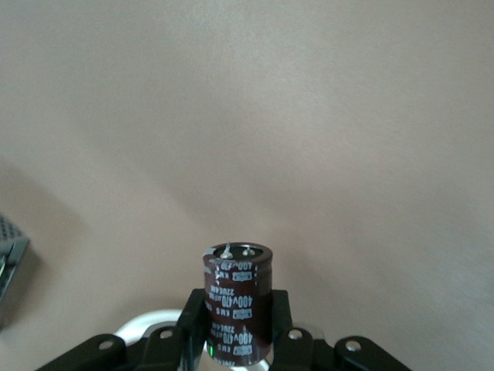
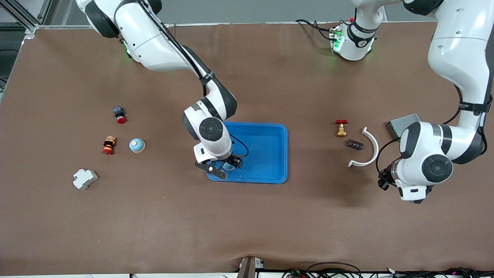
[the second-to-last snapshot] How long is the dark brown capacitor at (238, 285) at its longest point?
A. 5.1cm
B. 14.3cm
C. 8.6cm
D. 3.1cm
A. 5.1cm

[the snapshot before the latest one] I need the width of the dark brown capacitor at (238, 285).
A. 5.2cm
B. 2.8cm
B. 2.8cm

